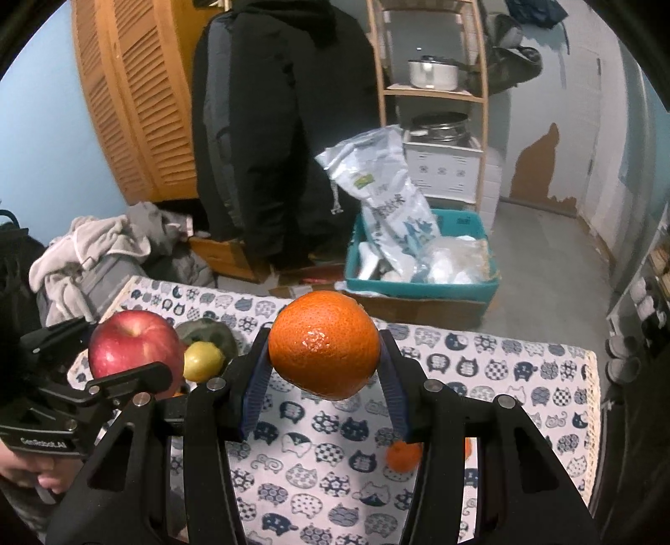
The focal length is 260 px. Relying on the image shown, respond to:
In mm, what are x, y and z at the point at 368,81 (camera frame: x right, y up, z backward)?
(127, 542, -584)

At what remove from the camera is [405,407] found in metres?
0.069

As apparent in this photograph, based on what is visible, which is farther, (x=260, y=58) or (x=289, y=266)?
(x=289, y=266)

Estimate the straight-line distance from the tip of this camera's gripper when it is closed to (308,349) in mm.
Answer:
39

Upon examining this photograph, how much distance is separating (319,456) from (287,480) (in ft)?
0.193

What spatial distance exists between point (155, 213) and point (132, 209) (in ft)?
0.353

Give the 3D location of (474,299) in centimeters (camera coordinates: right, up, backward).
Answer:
(32.9, -6.0, -49.5)

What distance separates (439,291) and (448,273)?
51 mm

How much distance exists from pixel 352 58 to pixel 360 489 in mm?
941

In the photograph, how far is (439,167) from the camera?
1.995ft

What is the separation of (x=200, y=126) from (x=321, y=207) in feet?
1.339

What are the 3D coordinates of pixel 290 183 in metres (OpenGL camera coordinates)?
(-0.084, 0.218, -0.617)

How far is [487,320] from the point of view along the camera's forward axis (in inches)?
30.59

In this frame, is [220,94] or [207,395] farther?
[220,94]

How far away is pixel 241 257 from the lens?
0.965 metres

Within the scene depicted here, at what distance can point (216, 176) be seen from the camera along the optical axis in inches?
24.38

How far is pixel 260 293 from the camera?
1.040 m

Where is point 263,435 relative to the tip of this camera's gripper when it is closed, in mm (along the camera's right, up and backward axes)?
(-87, -197, -178)

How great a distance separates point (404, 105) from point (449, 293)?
27.62 inches

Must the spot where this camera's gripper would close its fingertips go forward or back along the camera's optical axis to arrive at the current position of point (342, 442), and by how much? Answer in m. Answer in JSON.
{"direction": "forward", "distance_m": 0.178}

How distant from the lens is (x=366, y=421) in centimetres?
32.6

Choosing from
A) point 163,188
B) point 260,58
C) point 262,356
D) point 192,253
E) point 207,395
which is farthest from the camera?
point 192,253

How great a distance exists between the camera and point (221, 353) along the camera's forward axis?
405 mm

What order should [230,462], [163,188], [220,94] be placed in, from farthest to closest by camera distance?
1. [163,188]
2. [220,94]
3. [230,462]

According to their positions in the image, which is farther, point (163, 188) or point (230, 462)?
point (163, 188)

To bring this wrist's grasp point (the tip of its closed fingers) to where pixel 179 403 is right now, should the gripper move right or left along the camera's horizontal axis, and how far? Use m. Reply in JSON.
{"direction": "left", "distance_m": 0.048}

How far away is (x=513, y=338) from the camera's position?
0.699 m
